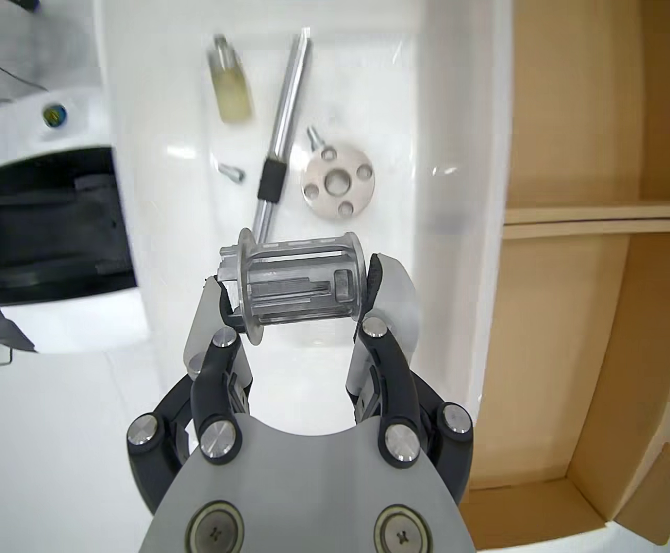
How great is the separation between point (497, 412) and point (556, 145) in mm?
268

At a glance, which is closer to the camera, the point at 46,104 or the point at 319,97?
the point at 319,97

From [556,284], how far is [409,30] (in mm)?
259

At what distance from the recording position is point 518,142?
19.6cm

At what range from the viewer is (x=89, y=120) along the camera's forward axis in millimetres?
444

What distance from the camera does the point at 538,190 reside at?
0.668ft

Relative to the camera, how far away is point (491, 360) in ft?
0.81

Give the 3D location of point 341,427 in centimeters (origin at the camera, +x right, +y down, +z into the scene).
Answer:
(2.6, 16.8, 27.9)

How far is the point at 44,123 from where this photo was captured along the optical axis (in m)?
0.43

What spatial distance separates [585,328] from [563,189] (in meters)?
0.15

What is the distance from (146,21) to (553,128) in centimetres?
34.1

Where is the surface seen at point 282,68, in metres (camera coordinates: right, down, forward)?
(-0.026, -0.162, 0.189)

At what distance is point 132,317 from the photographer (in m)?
0.52

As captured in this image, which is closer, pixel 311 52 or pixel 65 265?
pixel 311 52

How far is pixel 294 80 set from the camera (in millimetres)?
189

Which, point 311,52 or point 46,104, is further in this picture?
point 46,104

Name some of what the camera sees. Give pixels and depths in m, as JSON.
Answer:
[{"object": "tiny screw", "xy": [232, 172], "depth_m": 0.209}, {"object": "small yellowish stubby bolt", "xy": [230, 89], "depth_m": 0.182}, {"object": "black sleeve", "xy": [273, 180], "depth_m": 0.200}]

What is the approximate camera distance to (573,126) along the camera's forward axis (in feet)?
0.62
